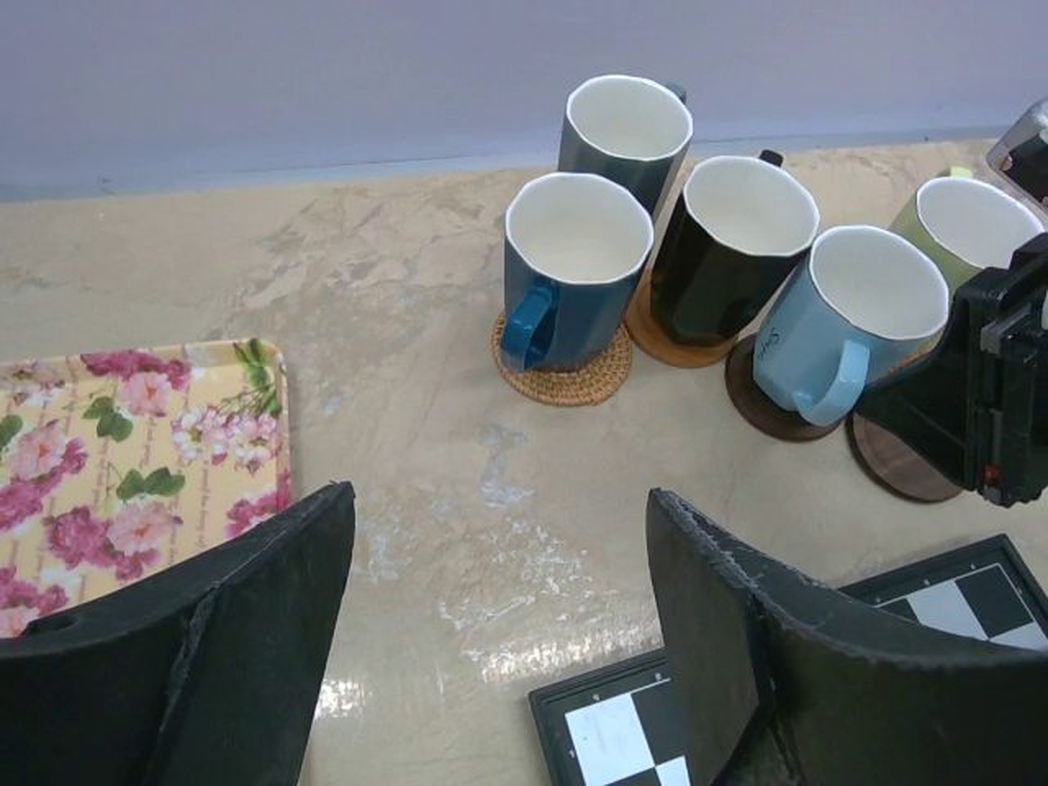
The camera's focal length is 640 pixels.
Query: In three-dimensional space, how far apart are the dark blue cup at pixel x=580, y=236 and the dark brown coaster at pixel x=886, y=459?
Options: 81.3 centimetres | 26.2 centimetres | 46.2 centimetres
Result: 26.2 centimetres
Query: In three-dimensional space, how far apart are the woven coaster at pixel x=587, y=385 and the black cup at pixel x=744, y=221?
Options: 30.8 centimetres | 14.4 centimetres | 3.1 centimetres | 6.7 centimetres
Result: 14.4 centimetres
Query: From this vantage point, how far off is the dark brown coaster at pixel x=886, y=459?
Options: 43.3 centimetres | 21.8 centimetres
Result: 43.3 centimetres
Query: Figure out the length of the black cup at pixel x=744, y=221.
Options: 12.3 centimetres | 7.2 centimetres
Result: 12.3 centimetres
Query: What width must the gripper clear to close on the dark blue cup at pixel x=580, y=236?
Options: 7.3 centimetres | 11.7 centimetres
Result: 7.3 centimetres
Query: Need the dark blue cup at pixel x=580, y=236's length.
Options: 11.9 centimetres | 5.9 centimetres | 8.4 centimetres
Result: 11.9 centimetres
Query: I'm trying to tell which is farther from the camera, the dark blue cup at pixel x=580, y=236 or the woven coaster at pixel x=587, y=385.
Options: the dark blue cup | the woven coaster
Result: the woven coaster
Query: If I'm looking through this camera, how far away is the light blue cup at pixel x=868, y=298?
Options: 69.9 centimetres | 20.7 centimetres | 11.3 centimetres | 38.1 centimetres
Result: 38.1 centimetres
